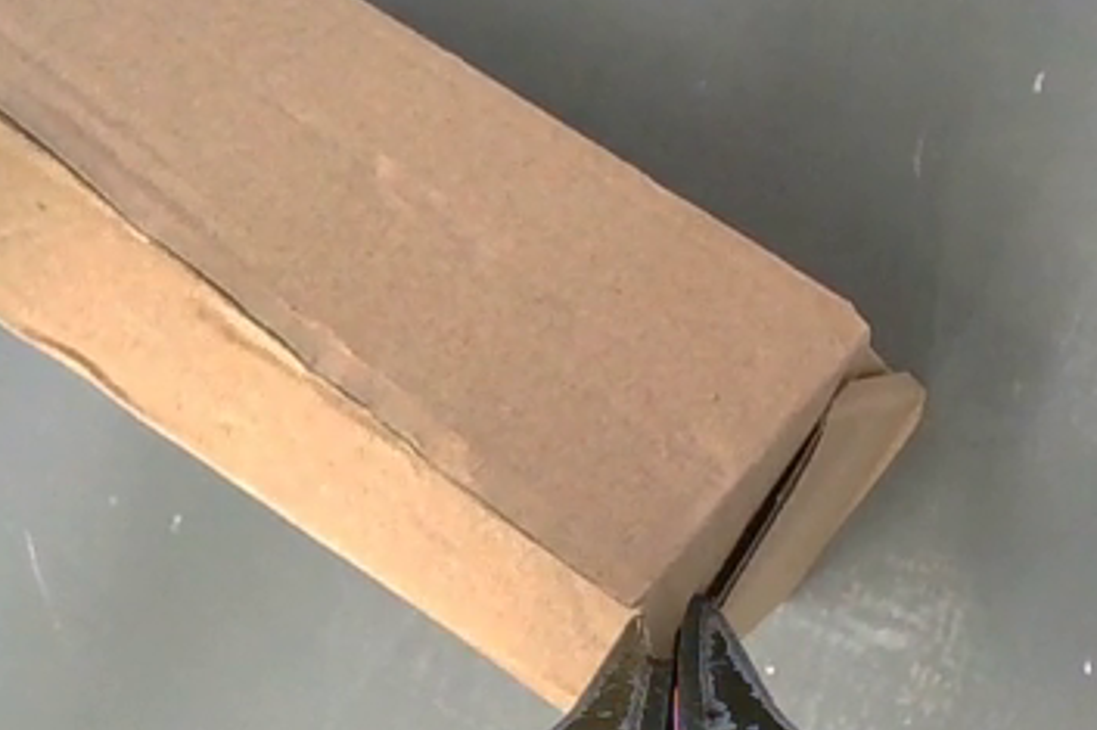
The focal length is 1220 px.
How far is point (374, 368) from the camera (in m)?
0.144
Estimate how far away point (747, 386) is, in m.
0.141
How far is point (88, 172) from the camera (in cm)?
15.4
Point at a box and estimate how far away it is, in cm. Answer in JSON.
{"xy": [501, 368], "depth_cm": 14.3}
